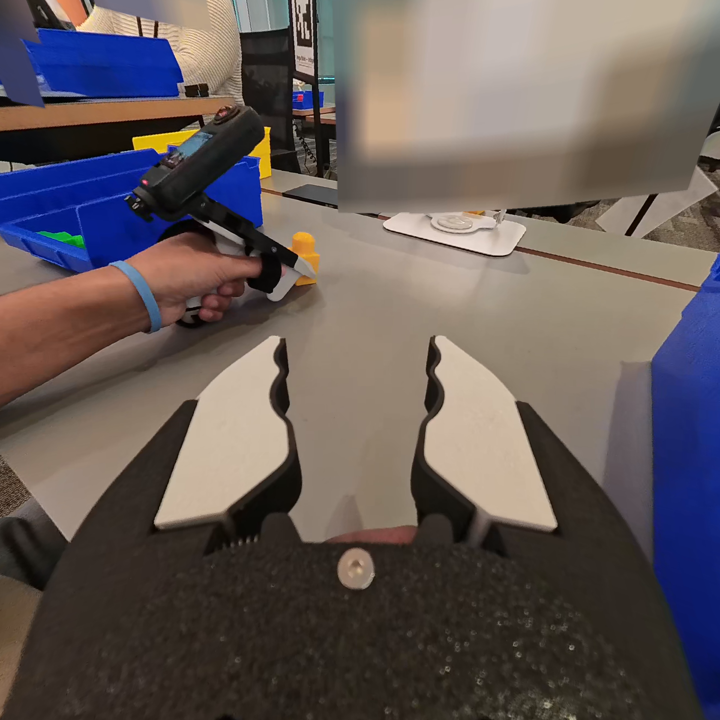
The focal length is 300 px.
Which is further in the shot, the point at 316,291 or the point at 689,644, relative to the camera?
the point at 316,291

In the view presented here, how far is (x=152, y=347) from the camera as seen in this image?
0.996 ft

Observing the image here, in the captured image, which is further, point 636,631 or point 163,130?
point 163,130

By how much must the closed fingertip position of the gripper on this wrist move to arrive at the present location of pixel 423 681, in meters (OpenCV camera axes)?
(0.009, 0.050, -0.105)

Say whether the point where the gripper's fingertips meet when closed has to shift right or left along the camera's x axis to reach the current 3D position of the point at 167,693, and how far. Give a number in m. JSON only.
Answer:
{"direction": "left", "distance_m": 0.023}

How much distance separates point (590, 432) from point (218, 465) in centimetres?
27.4

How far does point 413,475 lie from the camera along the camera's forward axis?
0.256 feet

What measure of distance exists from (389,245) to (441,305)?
18.4cm

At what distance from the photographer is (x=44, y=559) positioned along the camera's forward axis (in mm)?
303

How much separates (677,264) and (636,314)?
0.201m

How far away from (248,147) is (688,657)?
0.413 m

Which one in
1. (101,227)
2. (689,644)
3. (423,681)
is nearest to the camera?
(423,681)

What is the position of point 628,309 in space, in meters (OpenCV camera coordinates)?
(0.325, -0.062, 0.366)

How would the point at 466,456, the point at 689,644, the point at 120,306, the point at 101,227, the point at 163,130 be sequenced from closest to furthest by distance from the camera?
1. the point at 466,456
2. the point at 689,644
3. the point at 120,306
4. the point at 101,227
5. the point at 163,130

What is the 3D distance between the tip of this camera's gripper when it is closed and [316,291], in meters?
0.259

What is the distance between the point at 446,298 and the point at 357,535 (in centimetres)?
28.9

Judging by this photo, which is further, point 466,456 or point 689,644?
point 689,644

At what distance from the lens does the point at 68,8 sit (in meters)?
2.278

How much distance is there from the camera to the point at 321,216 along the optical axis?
58.7 centimetres

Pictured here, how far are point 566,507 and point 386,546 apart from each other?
39 millimetres

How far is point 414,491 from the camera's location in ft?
0.260

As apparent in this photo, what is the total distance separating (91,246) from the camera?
0.326m

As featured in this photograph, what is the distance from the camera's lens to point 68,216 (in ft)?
1.469

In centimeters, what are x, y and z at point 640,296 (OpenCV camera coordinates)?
(36.0, -8.2, 38.8)

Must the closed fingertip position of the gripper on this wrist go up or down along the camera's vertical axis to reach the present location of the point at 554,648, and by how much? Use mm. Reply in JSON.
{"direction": "down", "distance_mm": 49}

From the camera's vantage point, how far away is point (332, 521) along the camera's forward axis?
0.189 m

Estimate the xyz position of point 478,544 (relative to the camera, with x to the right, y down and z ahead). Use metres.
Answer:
(0.025, 0.039, 0.065)
